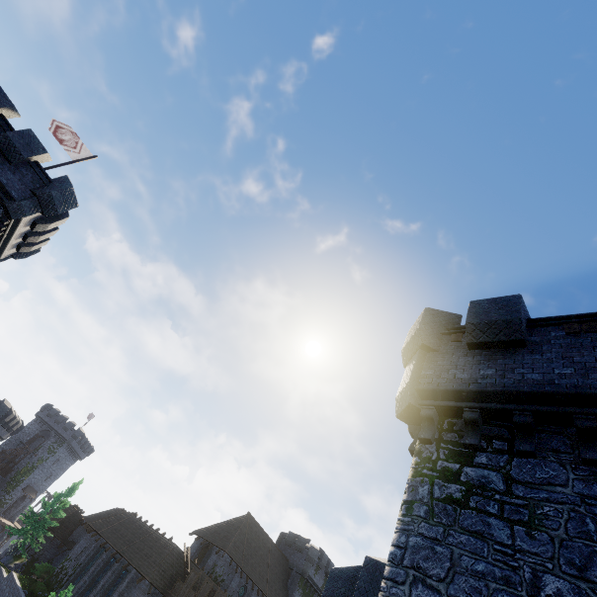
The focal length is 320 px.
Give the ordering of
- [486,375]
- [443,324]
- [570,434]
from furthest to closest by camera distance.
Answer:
[443,324], [486,375], [570,434]

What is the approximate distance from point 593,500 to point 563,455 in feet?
2.85

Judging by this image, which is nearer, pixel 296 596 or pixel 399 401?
pixel 399 401

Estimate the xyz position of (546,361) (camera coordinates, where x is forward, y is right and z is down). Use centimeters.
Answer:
(763, 585, 148)

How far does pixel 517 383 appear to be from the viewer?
7477mm

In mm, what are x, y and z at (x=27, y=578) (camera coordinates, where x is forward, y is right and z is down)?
(35411, -30285, 31239)

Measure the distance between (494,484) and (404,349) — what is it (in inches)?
192

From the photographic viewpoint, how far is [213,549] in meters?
38.4

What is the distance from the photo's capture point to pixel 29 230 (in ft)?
64.0

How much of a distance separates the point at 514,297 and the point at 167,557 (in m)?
37.5

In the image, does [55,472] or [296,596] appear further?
[55,472]

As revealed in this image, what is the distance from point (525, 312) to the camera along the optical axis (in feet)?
30.2

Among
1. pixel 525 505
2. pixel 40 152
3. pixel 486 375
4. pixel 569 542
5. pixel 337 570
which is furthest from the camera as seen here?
pixel 40 152

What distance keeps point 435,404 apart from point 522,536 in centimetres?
296

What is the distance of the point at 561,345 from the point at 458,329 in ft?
8.91

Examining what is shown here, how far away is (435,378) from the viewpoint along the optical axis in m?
8.80

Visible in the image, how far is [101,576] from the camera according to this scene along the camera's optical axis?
31.0 meters

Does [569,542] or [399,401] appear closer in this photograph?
[569,542]

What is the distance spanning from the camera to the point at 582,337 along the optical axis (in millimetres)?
7713

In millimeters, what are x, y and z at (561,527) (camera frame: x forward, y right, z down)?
(5417, 4365, 3791)

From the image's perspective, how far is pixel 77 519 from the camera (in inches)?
1763

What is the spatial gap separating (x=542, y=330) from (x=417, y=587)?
665 cm

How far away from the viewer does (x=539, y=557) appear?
5236 millimetres
